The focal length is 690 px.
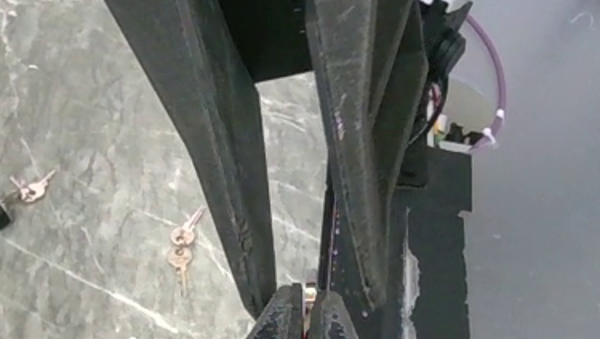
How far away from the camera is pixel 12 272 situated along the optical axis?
535 mm

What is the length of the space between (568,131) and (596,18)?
7.64 inches

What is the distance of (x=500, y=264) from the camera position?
588mm

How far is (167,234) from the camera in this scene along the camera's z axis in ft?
1.87

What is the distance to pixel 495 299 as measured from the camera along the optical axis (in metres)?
0.57

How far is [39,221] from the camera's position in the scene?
1.850 ft

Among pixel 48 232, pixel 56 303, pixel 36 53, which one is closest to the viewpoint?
pixel 56 303

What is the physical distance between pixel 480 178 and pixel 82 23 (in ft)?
1.36

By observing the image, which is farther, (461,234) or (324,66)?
(461,234)

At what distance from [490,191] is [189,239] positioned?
27.7 cm

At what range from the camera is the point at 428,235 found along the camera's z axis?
0.60 metres

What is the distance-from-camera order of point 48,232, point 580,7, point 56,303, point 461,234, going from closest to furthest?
point 56,303, point 48,232, point 461,234, point 580,7

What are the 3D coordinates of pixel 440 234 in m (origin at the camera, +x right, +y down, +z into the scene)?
(0.124, 0.057, 0.598)

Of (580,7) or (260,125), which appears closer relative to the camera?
(260,125)

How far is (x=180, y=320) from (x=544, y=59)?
484 mm

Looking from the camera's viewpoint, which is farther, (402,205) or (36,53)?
(36,53)

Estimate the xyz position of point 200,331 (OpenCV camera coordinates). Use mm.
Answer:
(-75, 124, 524)

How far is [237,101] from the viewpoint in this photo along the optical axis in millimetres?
169

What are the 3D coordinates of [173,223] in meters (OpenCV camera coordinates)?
(-0.104, 0.045, 0.578)

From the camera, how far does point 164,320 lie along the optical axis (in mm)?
526

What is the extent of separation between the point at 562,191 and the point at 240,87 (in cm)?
54.2

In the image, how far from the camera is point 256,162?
0.17 metres

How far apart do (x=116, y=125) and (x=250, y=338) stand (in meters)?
0.55
